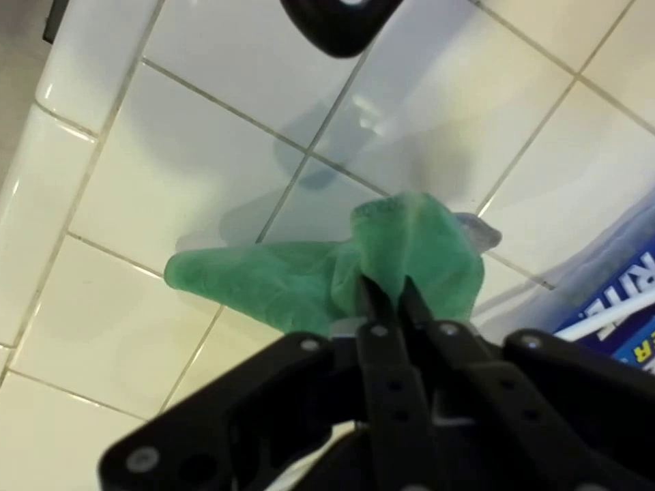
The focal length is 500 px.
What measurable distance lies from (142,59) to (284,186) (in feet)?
0.34

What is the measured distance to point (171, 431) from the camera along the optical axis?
90mm

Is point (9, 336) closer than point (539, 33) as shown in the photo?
No

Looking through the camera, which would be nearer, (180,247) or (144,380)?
(180,247)

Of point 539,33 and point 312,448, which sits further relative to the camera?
point 539,33

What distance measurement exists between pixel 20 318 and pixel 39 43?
1.00 meters

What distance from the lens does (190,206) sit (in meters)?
0.30

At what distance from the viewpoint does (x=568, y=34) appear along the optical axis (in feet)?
0.94

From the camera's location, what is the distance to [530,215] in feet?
1.08

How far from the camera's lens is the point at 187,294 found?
0.32m

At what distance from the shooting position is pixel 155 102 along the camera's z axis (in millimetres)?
271

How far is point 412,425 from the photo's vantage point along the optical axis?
0.09 meters

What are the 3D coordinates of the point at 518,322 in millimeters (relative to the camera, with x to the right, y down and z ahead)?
(135, 55, 363)

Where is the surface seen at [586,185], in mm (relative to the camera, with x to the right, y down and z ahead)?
(162, -38, 325)

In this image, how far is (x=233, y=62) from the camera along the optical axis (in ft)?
0.88

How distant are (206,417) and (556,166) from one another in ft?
0.95

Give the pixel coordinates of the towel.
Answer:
(262, 276)

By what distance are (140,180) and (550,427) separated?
10.13 inches
